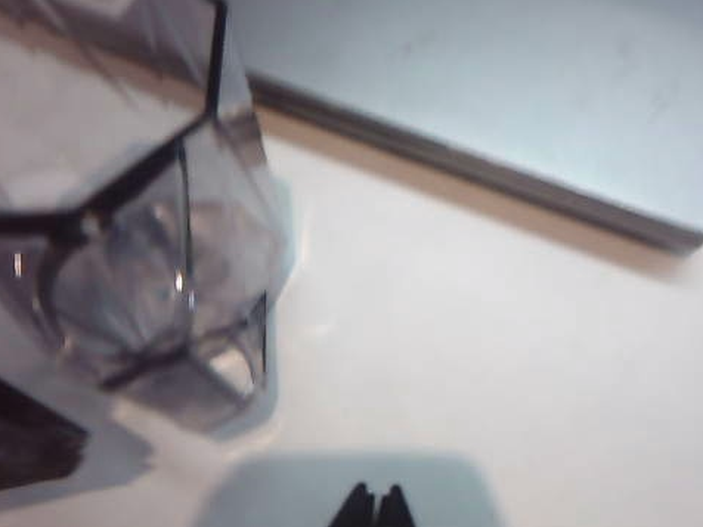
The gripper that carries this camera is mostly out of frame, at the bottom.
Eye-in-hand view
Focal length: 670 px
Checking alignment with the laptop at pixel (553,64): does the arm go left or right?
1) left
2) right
2
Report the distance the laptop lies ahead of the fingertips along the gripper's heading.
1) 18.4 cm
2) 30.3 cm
1
